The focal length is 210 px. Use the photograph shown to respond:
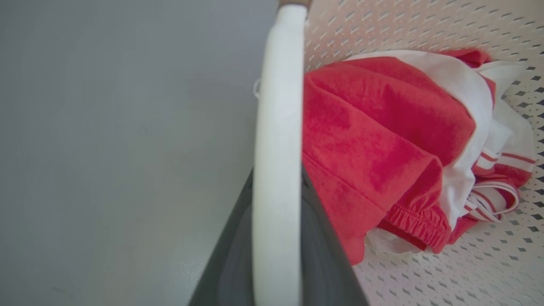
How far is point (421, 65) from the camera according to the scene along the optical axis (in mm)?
167

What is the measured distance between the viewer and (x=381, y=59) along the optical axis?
0.168 m

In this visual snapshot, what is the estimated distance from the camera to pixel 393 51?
174mm

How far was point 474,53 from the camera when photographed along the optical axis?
0.549 feet

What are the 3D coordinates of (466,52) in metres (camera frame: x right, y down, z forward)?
(0.166, -0.079, 0.169)

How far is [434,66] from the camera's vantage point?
163mm

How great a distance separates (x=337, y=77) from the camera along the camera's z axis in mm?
151

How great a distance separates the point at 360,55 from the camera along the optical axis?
17.7cm

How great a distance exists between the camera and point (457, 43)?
0.537 ft

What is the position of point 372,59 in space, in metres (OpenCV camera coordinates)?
(0.084, -0.072, 0.170)

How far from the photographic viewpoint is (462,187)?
0.531ft
